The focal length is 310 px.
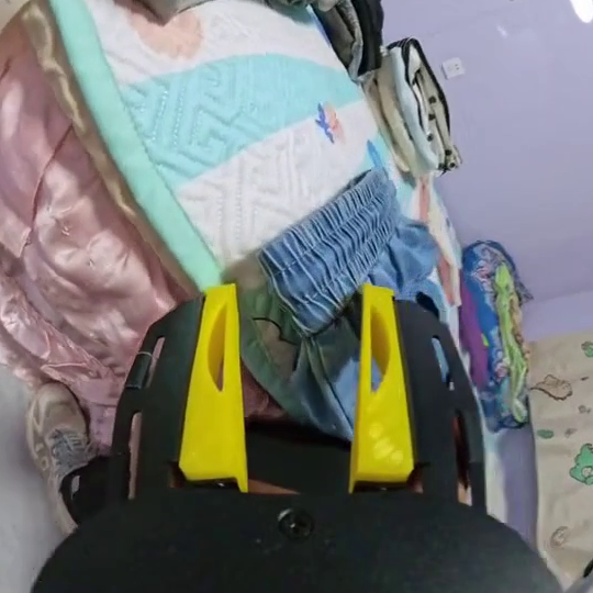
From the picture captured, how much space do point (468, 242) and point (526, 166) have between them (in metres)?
0.734

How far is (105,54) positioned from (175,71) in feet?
0.172

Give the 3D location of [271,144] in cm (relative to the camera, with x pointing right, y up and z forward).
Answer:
(-2.1, 12.8, 24.1)

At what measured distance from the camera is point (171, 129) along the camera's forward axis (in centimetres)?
17.9

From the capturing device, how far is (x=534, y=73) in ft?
4.142

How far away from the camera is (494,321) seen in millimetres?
1581

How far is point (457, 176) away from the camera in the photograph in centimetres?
189.1

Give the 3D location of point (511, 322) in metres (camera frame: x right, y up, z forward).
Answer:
(1.324, -0.168, 1.630)

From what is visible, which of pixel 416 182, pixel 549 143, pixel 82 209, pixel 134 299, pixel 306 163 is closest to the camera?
pixel 82 209

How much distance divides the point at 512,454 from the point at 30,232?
2305 millimetres

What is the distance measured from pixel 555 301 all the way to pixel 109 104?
3062 mm

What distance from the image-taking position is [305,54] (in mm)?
351

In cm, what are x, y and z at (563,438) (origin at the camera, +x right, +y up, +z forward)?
(150.6, -82.4, 123.7)

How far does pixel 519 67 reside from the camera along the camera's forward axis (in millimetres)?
1282

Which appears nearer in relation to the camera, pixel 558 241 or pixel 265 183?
pixel 265 183

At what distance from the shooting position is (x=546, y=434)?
133.2cm

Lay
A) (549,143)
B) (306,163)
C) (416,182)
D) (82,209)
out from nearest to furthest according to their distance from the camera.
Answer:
(82,209) → (306,163) → (416,182) → (549,143)

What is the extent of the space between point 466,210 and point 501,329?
962 mm

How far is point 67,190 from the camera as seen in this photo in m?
0.182

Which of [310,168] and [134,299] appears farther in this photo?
[310,168]

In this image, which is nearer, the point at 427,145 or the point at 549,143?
the point at 427,145

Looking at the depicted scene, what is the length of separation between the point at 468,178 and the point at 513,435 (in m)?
1.779

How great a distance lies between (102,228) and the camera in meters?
0.198
